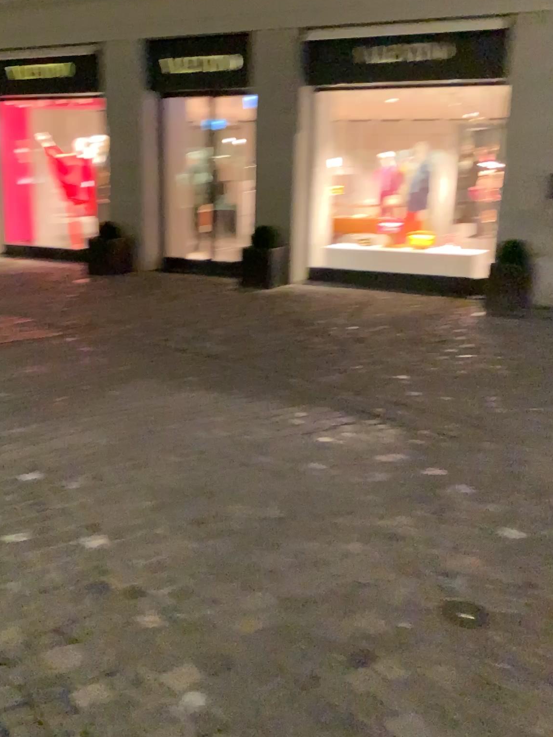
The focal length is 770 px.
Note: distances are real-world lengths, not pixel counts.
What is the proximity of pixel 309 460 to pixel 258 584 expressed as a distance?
3.95 ft

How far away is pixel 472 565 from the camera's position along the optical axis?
2688 millimetres

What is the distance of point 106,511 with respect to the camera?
305cm

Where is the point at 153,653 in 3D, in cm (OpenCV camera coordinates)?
(-35, 80, 215)

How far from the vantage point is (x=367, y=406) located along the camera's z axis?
4.62 m

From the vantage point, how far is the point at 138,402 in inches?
179

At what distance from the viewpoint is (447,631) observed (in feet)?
7.50

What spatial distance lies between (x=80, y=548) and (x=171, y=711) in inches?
38.4

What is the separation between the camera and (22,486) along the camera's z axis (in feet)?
10.8

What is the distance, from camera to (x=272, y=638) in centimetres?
222

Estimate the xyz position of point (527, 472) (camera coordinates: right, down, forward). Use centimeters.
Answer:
(118, 49, 362)

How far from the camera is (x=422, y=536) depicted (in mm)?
2906

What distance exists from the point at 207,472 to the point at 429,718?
1762 mm

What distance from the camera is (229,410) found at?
4.45 meters

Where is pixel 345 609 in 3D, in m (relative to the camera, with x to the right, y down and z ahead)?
(0.21, 0.75, 2.38)

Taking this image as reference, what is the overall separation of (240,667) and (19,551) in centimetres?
106
